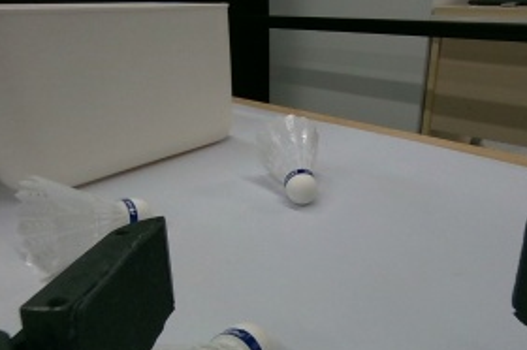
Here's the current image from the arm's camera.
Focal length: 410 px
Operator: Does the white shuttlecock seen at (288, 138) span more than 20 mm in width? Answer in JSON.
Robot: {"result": true}
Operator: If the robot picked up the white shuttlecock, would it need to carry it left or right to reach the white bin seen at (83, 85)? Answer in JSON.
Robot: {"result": "left"}
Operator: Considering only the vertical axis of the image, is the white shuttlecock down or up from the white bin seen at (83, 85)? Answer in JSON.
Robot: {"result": "down"}
